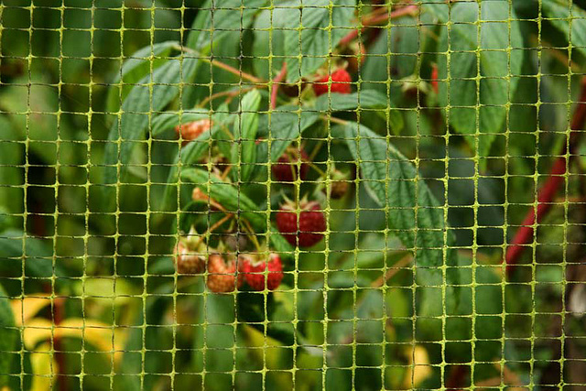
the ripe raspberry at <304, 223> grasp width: 1.9 cm.
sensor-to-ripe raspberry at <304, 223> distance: 49.8 cm.
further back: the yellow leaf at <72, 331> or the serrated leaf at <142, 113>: The yellow leaf.
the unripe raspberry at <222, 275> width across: 1.6 cm.
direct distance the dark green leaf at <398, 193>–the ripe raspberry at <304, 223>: 3.8 cm.
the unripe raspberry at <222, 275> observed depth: 49.0 cm.
